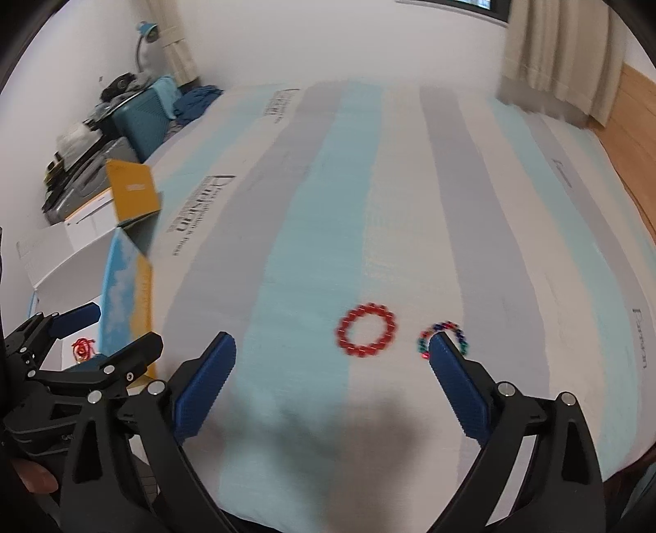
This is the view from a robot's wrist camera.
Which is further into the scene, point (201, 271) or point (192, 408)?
point (201, 271)
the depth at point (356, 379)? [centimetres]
27.7 centimeters
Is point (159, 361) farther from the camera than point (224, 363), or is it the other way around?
point (159, 361)
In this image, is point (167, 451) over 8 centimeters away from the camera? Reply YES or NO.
NO
